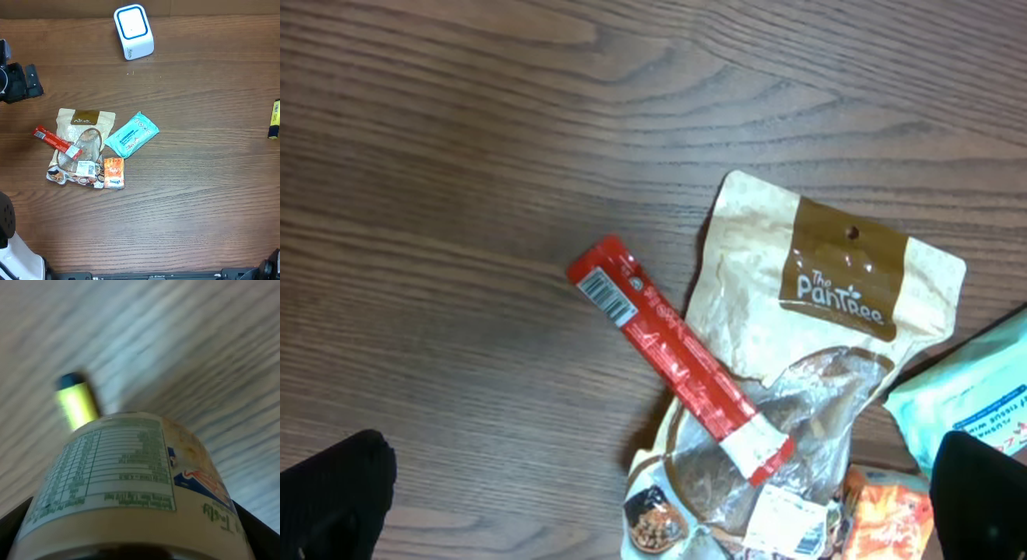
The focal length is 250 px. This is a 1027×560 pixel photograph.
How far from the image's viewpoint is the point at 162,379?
0.572 ft

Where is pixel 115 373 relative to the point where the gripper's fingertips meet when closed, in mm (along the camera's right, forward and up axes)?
(-15, 82, 67)

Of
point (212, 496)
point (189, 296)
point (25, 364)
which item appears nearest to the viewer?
point (212, 496)

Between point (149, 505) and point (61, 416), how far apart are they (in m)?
0.152

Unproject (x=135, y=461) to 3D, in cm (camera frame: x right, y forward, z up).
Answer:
(-0.1, 6.3, -1.0)

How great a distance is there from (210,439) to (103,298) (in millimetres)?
122

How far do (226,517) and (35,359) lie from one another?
0.168m

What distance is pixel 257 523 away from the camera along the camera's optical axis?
0.239ft

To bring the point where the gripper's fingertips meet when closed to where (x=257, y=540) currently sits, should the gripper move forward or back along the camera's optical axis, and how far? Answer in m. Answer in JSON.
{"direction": "back", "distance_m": 0.029}

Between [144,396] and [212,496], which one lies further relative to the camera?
[144,396]

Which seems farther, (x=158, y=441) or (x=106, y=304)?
(x=106, y=304)

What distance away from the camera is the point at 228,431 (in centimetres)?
17.8

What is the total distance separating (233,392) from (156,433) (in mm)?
112

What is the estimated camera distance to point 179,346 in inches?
6.61

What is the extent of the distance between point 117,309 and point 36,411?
0.096m

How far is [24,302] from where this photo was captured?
0.172 meters

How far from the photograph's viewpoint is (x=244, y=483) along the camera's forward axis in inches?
7.34

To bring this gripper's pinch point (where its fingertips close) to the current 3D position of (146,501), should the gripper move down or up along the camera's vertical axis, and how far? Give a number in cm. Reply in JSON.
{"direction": "up", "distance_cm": 1.8}

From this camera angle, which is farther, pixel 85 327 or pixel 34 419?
pixel 34 419

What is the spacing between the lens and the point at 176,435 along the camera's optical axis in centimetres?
8.5

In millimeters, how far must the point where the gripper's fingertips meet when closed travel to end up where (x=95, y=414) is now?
96

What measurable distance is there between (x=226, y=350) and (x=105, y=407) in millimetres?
92

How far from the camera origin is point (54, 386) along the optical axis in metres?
0.184

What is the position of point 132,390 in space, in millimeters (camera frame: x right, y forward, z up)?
(-5, 178, 21)

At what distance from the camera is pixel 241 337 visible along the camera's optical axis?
0.163m

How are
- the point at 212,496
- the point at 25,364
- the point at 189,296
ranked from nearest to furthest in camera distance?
the point at 212,496 < the point at 189,296 < the point at 25,364

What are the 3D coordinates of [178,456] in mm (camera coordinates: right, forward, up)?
(11, 71, -10)
